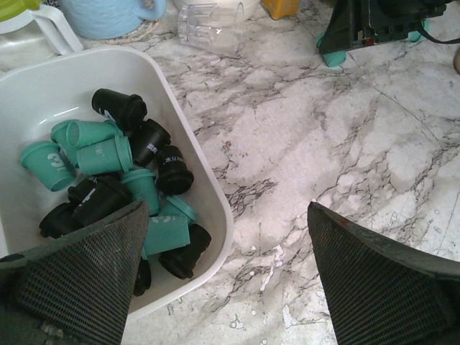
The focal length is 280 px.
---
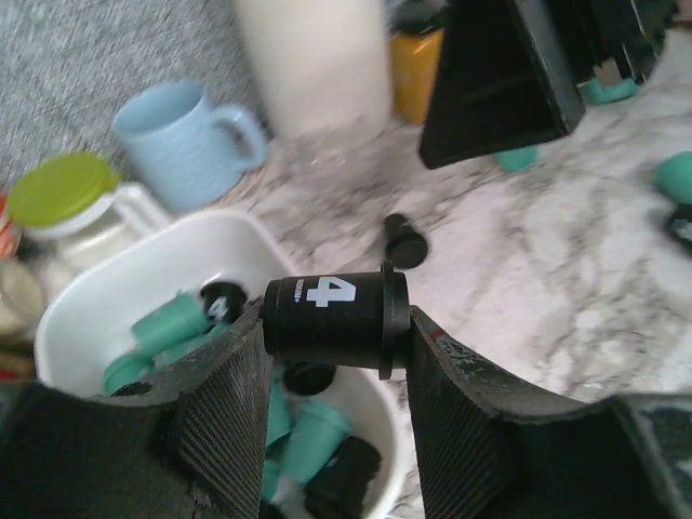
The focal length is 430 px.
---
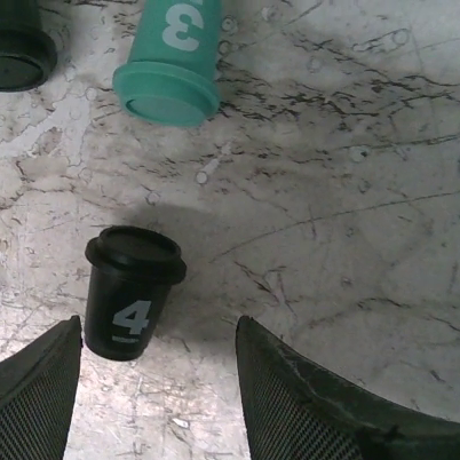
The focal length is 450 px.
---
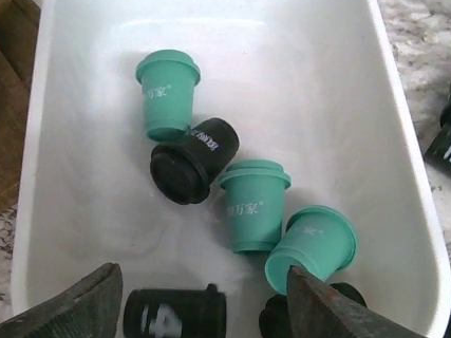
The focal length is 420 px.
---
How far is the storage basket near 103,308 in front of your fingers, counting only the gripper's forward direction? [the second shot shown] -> Approximately 8.9cm.
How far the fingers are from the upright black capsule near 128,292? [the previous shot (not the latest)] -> 1.4cm away.
